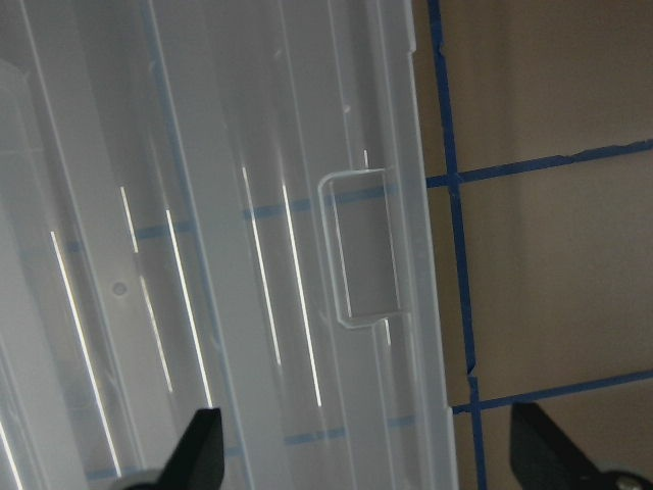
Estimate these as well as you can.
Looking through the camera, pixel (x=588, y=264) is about 46.9 centimetres away.
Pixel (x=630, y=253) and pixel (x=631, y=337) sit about 9.1 centimetres from each other.
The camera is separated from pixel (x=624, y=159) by 44.7 centimetres.
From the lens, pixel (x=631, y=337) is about 48.9 centimetres away.
